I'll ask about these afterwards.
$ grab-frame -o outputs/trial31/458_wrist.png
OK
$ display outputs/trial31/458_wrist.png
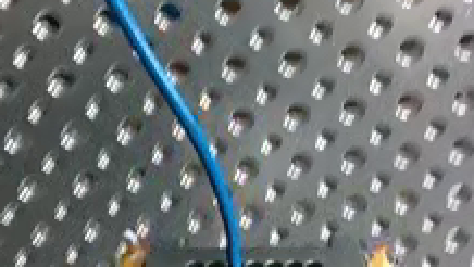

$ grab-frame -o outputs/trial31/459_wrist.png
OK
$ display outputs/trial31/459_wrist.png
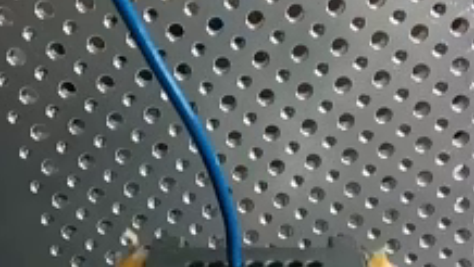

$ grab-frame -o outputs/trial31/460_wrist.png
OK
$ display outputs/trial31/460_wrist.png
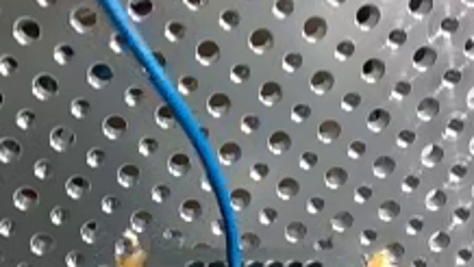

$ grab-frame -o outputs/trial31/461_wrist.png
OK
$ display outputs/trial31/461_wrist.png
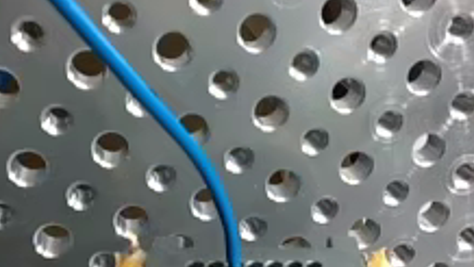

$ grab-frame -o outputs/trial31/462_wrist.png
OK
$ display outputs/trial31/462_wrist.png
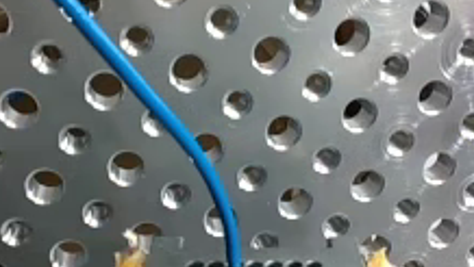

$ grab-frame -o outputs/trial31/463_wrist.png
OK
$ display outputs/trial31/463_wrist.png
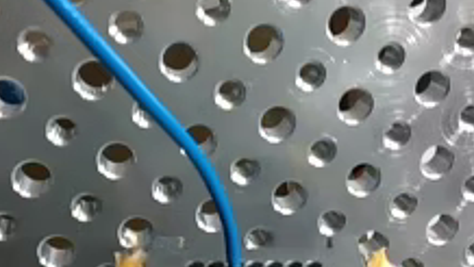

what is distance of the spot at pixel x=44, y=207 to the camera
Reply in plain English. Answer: The z-distance from the camera to the spot at pixel x=44, y=207 is 6.2 inches.
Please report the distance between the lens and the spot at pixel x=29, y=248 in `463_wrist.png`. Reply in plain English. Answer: The photo places the spot at pixel x=29, y=248 in `463_wrist.png` at a depth of 6.3 inches.
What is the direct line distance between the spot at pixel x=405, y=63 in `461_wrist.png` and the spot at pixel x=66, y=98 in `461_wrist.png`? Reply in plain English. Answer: Straight-line distance, the spot at pixel x=405, y=63 in `461_wrist.png` to the spot at pixel x=66, y=98 in `461_wrist.png`: 3.3 inches.
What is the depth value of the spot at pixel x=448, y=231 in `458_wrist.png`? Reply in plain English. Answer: The spot at pixel x=448, y=231 in `458_wrist.png` is at a depth of 10.1 inches.
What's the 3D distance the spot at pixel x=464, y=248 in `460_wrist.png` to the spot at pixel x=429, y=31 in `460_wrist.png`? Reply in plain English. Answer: The distance from the spot at pixel x=464, y=248 in `460_wrist.png` to the spot at pixel x=429, y=31 in `460_wrist.png` is 3.9 inches.
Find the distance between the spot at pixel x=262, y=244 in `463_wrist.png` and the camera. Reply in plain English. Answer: The photo places the spot at pixel x=262, y=244 in `463_wrist.png` at a depth of 6.7 inches.
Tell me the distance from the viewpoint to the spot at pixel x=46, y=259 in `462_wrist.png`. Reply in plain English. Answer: The estimated depth of the spot at pixel x=46, y=259 in `462_wrist.png` from the camera is 6.5 inches.
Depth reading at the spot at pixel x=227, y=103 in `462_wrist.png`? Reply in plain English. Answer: Along the camera's viewing axis, the spot at pixel x=227, y=103 in `462_wrist.png` is 6.4 inches out.
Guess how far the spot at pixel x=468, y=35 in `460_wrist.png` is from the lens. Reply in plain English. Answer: From the lens, the spot at pixel x=468, y=35 in `460_wrist.png` is about 9.9 inches away.
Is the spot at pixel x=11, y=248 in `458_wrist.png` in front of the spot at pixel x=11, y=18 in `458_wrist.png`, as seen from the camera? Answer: no
